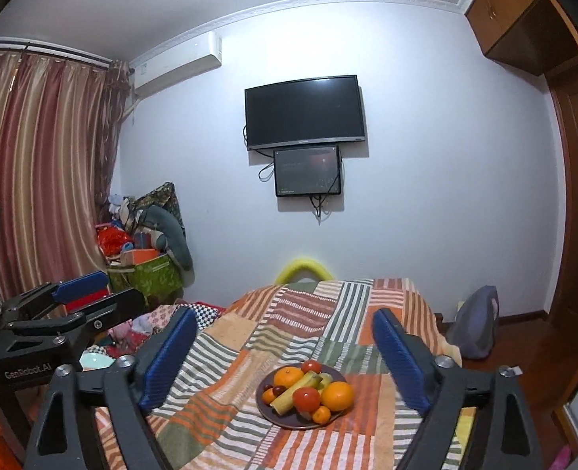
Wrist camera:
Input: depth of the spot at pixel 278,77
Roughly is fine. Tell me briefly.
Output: About 1.4 metres.
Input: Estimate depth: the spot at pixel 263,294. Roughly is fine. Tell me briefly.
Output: Close to 0.8 metres.
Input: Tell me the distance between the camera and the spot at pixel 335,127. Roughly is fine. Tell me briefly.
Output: 1.3 metres.
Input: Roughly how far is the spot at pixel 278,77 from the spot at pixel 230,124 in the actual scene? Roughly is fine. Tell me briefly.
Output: It's about 0.5 metres.
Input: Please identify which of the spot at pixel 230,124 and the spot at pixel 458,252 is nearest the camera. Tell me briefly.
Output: The spot at pixel 458,252, I think.
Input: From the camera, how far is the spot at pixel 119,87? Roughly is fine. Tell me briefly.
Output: Roughly 1.5 metres from the viewpoint.
